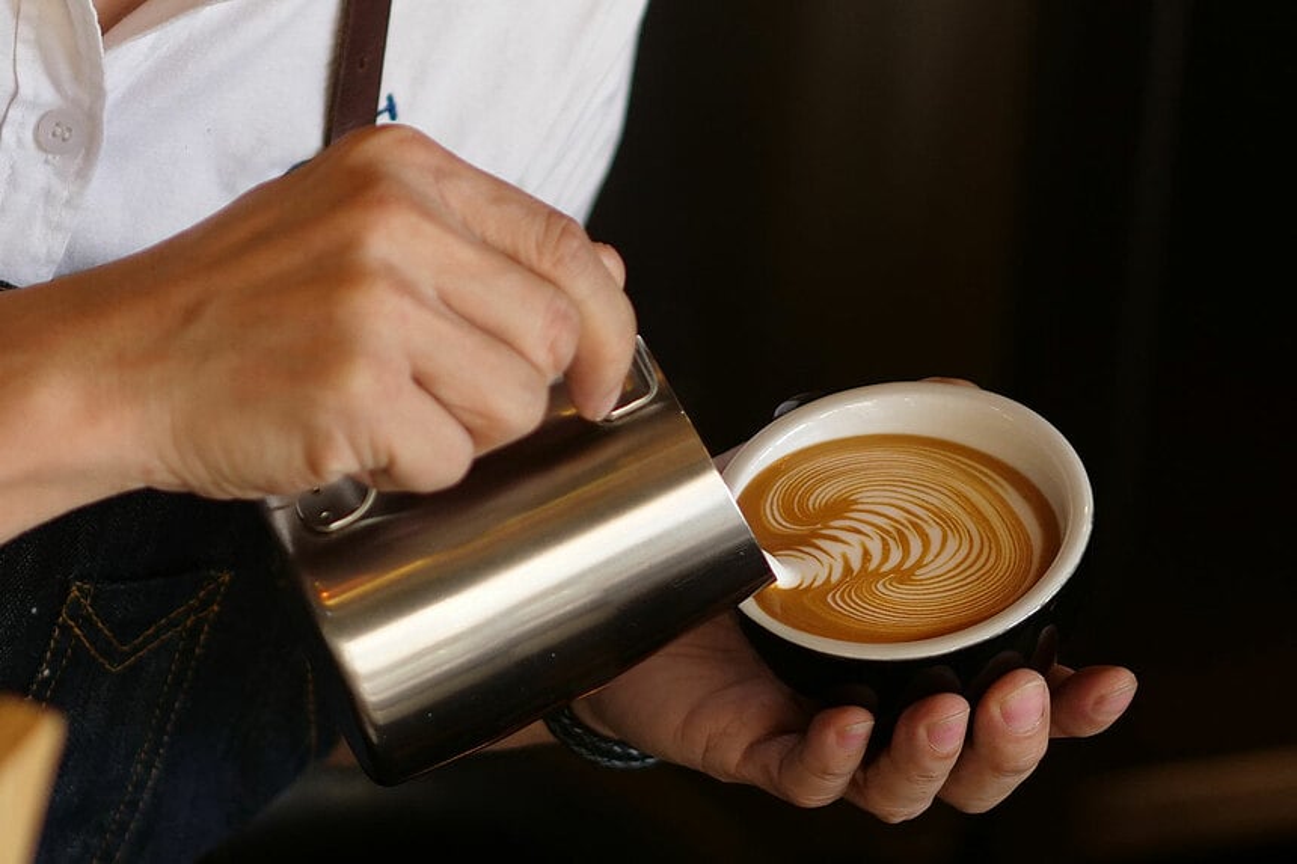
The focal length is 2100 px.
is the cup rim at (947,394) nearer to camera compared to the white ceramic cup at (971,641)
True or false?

False.

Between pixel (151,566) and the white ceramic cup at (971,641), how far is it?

25.8 centimetres.

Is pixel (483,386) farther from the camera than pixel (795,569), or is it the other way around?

Pixel (795,569).

